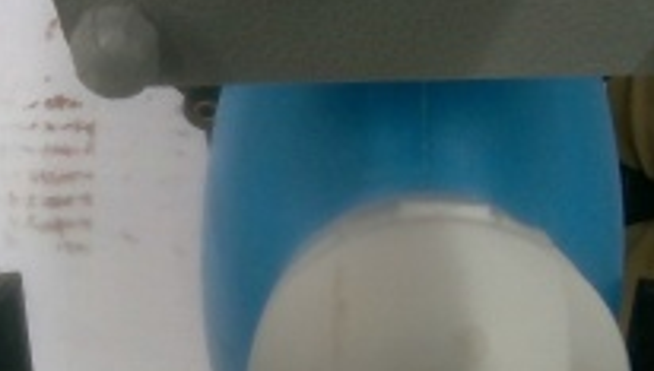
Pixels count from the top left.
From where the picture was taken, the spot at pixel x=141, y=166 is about 0.309 m away.
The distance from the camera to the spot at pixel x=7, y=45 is 0.303 m.
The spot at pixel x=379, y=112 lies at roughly 0.078 m from the camera.
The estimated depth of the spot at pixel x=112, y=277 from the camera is 0.312 m.
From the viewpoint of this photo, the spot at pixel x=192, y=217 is 0.312 m away.
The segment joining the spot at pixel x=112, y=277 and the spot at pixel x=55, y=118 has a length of 0.077 m.
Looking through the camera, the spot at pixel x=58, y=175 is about 0.308 m away.
